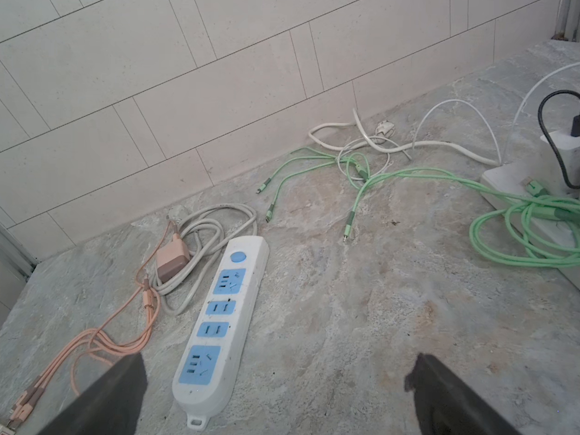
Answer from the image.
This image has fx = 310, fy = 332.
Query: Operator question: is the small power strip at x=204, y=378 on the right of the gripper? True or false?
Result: False.
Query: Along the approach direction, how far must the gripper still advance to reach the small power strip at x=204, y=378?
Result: I'd say 4.4 inches.
